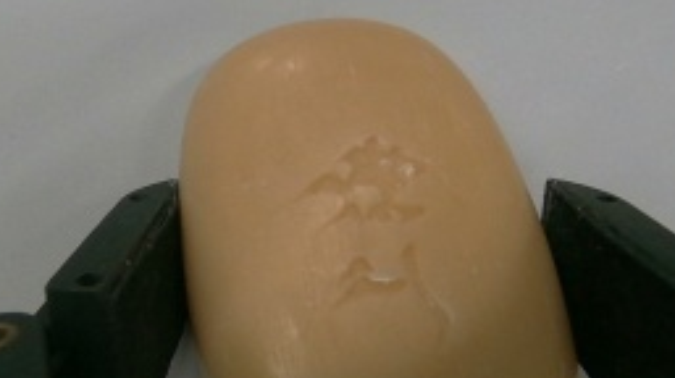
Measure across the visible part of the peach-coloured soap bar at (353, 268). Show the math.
Actual size ≈ 5.3 cm
Endpoints: (189, 285), (547, 249)
Size in pixels = √((547 − 189)² + (285 − 249)²) = 360 px
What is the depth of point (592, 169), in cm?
11.6
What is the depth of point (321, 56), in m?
0.09
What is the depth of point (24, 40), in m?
0.13
